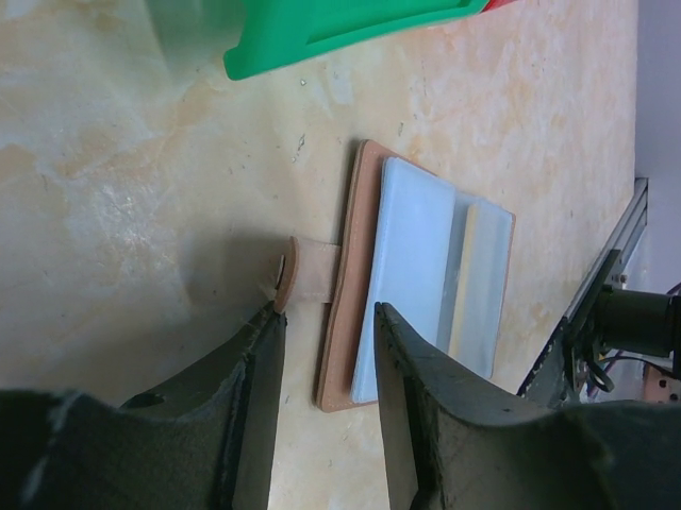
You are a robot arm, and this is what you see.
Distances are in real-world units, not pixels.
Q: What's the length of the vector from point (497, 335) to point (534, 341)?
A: The distance is about 0.09 m.
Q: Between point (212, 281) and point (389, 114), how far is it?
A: It's about 0.11 m.
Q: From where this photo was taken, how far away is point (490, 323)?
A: Close to 0.27 m.
